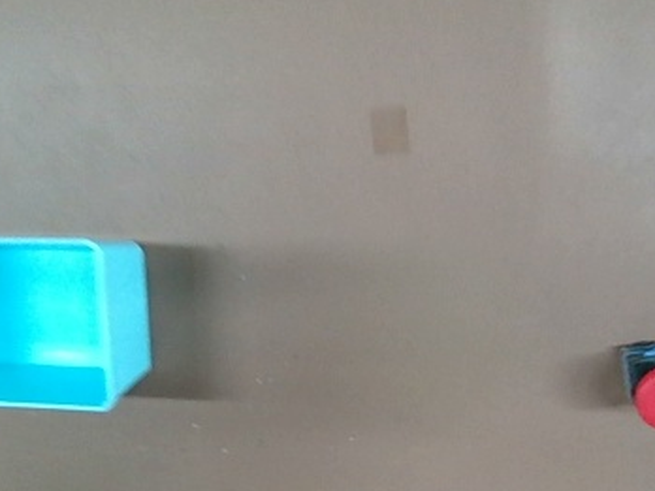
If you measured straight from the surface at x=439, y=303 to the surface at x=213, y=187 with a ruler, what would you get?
Somewhere around 172 mm.
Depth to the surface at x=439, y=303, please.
It's about 489 mm away.
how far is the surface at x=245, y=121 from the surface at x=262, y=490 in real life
They're about 263 mm apart.
